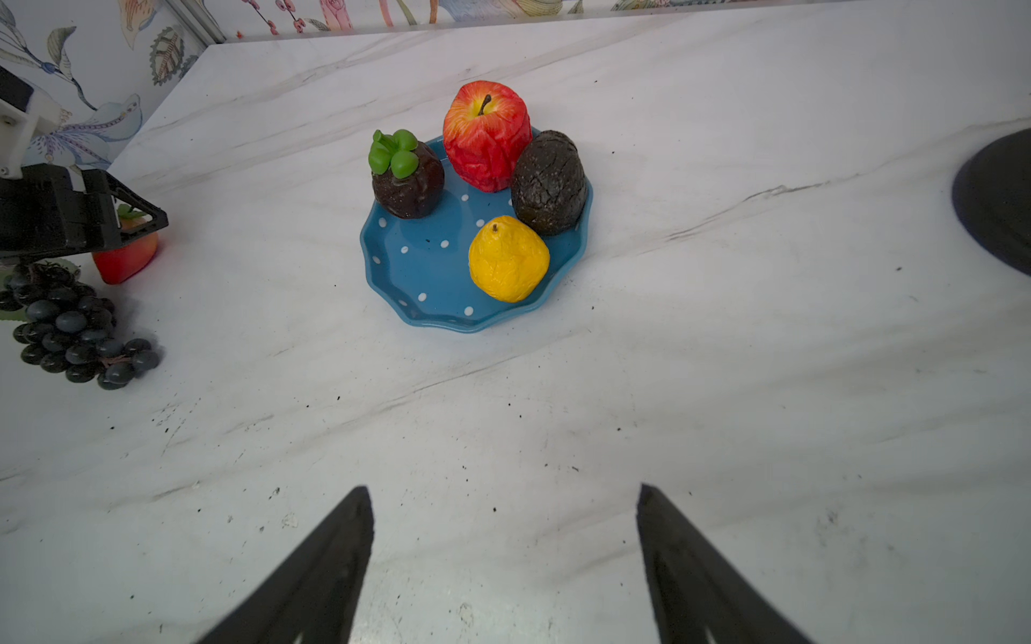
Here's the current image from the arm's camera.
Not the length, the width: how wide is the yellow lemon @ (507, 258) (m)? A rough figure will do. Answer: About 0.05 meters
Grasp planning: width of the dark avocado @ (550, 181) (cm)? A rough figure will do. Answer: About 5 centimeters
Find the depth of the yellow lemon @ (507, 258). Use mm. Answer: About 237 millimeters
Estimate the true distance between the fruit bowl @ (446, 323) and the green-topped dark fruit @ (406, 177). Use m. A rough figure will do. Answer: About 0.12 meters
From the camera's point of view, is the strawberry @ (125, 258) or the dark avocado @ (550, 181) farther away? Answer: The strawberry
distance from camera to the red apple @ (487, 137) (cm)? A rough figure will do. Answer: About 27 centimeters
